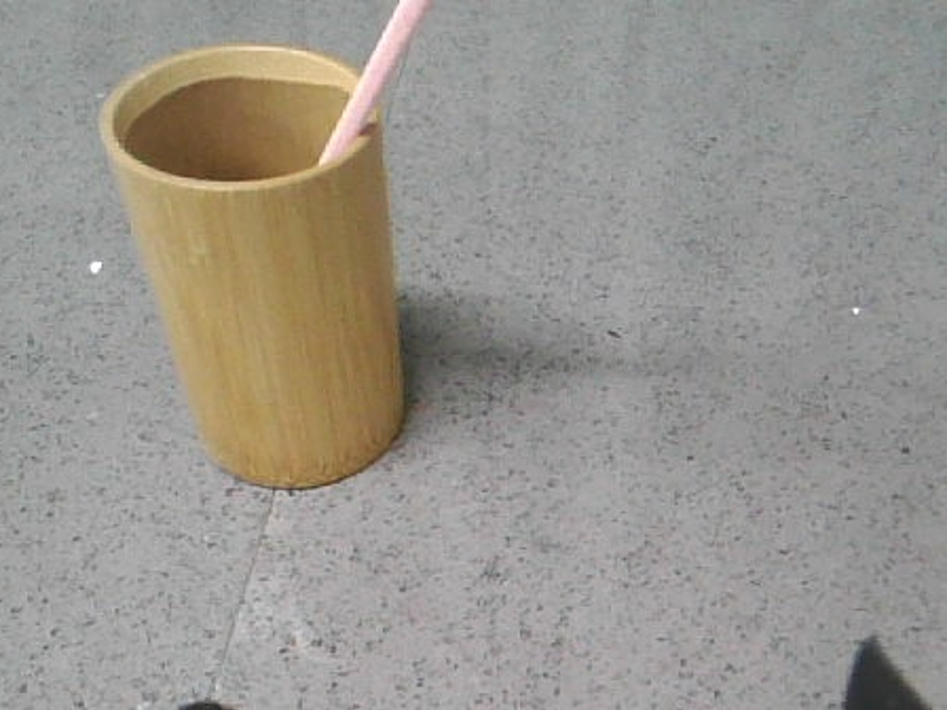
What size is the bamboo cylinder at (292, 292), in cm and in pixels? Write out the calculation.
Physical size ≈ 14.9 cm
Opposite edges: (213, 48), (351, 472)
Size in the image = √((351 - 213)² + (472 - 48)²) = 446 px
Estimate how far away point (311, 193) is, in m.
0.298
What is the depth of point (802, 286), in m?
0.468
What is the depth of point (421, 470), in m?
0.396
